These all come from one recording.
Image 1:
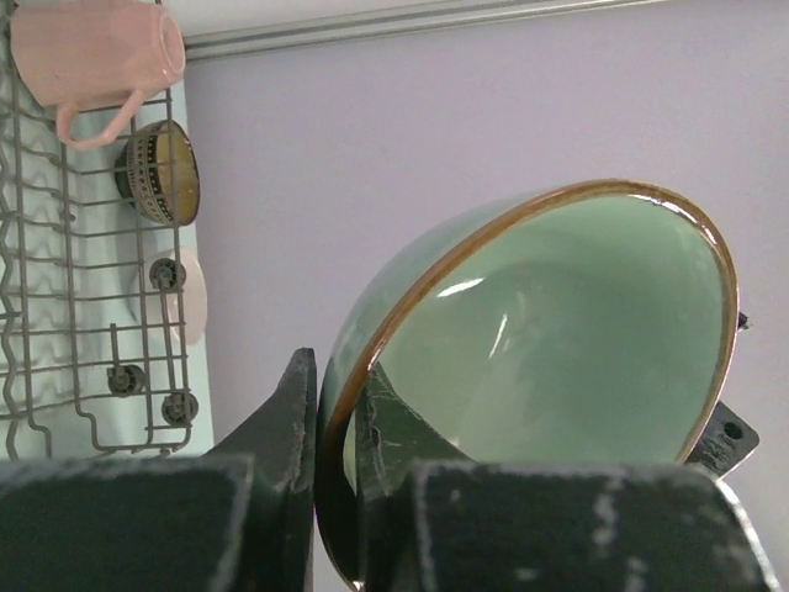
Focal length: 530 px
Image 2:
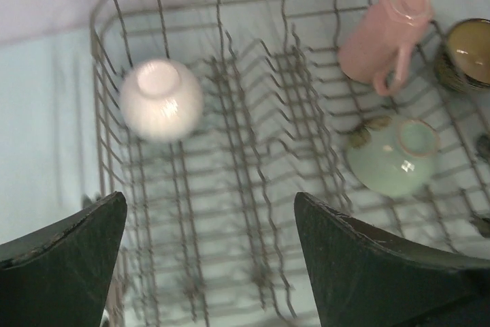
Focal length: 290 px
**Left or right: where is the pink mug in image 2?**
Right

